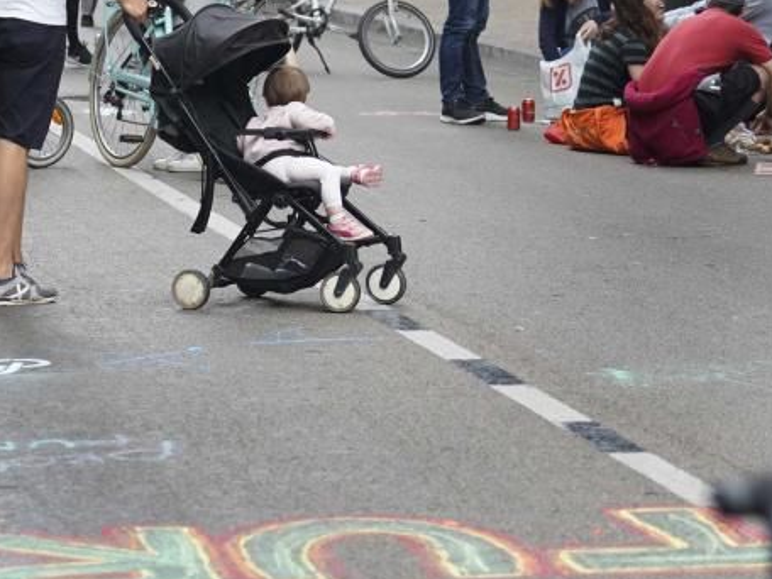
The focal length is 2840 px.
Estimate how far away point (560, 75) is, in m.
14.820
